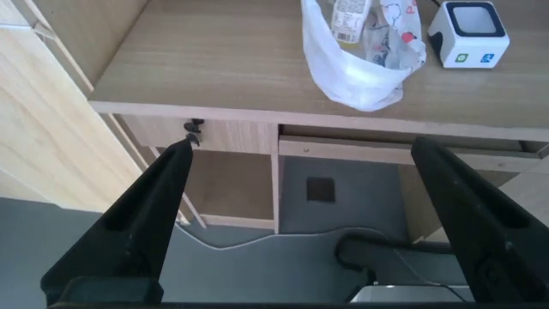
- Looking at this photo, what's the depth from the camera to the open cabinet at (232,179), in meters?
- 1.043m
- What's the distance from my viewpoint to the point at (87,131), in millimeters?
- 593mm
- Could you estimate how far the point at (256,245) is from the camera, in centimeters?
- 104.1cm
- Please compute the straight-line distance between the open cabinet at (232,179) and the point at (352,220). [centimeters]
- 47.8cm
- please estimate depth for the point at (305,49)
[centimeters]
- 46.7cm
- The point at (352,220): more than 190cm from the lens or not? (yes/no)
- No
